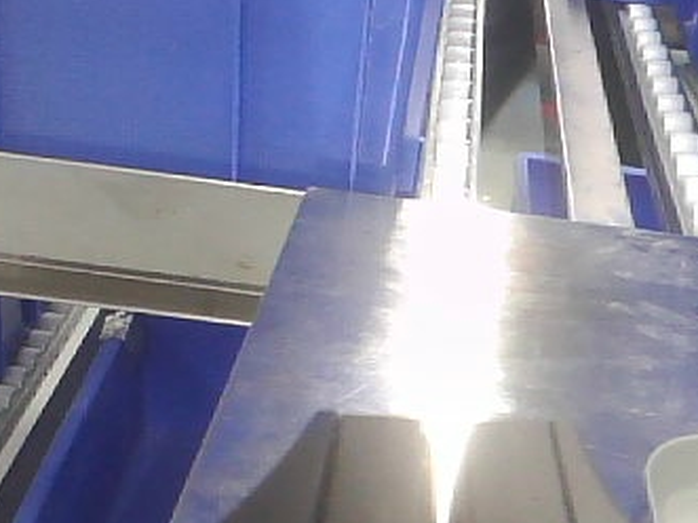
quick q: the surface at (669, 148) under 120cm from the cam? (yes/no)

Yes.

distance the surface at (357, 121) and the surface at (308, 452)
In centimetres, please.

45.5cm.

In terms of distance from the camera, does the surface at (129, 450) exceed the surface at (230, 108)? (yes/no)

Yes.

The surface at (237, 220) from the surface at (637, 395), distance (centimetres)?

27.3cm.

distance from the surface at (669, 148) to the surface at (129, 450) (centimetres)?

70.9cm.

Find the depth of the surface at (357, 121). In centimetres, please.

55.7cm.

Distance of the surface at (237, 220) from the lens (centimetres)?

60.5cm.

